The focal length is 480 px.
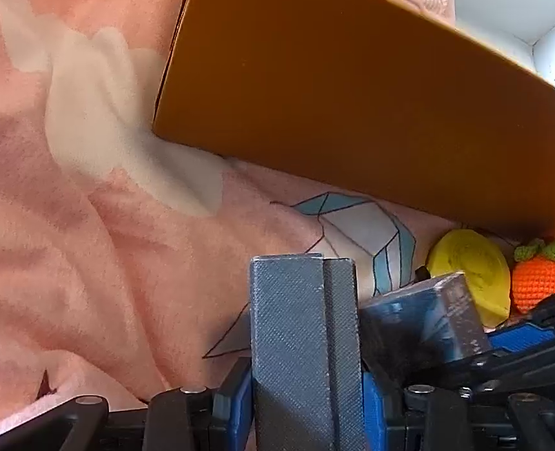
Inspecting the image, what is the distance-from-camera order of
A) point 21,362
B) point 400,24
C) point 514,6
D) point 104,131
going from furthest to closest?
1. point 514,6
2. point 104,131
3. point 400,24
4. point 21,362

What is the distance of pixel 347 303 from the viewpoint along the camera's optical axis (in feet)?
0.473

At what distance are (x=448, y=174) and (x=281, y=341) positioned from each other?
0.457ft

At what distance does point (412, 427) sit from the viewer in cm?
9.7

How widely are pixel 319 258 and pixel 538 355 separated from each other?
0.235ft

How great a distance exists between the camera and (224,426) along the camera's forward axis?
0.101 meters

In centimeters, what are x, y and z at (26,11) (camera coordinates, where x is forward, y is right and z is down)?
(17.8, -11.2, -9.5)

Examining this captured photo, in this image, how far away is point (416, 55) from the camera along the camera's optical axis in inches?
6.30

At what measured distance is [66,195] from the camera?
160 mm

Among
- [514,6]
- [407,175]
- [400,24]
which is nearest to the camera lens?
[400,24]

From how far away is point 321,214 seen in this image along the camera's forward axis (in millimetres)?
248

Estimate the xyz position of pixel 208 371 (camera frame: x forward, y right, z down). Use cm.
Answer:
(19.2, -2.9, 6.0)

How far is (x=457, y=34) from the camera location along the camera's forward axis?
0.148 m

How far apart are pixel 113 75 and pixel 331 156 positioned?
11.2 cm

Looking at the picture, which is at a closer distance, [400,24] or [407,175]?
[400,24]

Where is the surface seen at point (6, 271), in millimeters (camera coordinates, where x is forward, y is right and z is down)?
(129, -83, 13)

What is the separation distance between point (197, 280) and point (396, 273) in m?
0.111

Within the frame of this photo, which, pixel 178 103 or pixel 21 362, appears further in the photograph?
pixel 178 103

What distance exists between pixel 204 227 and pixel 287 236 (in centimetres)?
4.6

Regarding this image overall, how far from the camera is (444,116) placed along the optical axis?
7.46 inches

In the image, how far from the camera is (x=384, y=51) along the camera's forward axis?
0.161 metres

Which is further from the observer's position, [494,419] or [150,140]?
[150,140]

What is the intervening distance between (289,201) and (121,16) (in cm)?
13.5
